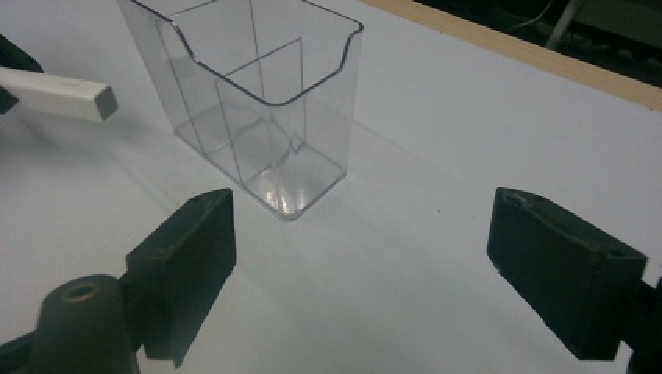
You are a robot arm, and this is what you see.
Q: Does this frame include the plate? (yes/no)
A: No.
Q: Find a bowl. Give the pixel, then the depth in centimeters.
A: The camera can't see the bowl from here.
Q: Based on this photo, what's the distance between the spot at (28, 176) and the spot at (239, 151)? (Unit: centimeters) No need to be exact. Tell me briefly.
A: From the spot at (28, 176) to the spot at (239, 151) it is 16 cm.
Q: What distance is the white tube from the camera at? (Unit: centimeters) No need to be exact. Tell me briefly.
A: The z-distance from the camera to the white tube is 20 cm.
